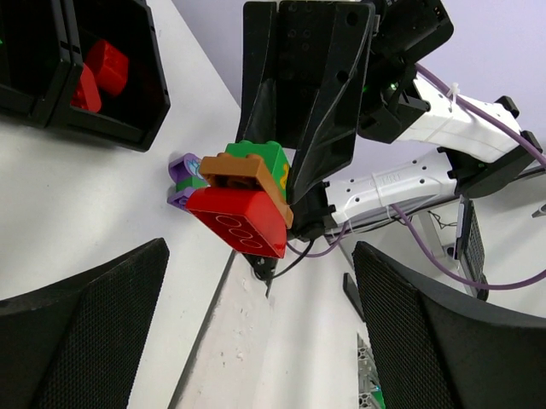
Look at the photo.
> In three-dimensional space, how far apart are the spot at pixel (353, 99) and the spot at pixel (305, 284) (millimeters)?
587 mm.
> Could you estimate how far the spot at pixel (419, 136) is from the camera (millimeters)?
396 mm.
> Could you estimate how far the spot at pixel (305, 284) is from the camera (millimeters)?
749 mm.
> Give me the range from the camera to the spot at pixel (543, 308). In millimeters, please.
1086 mm.
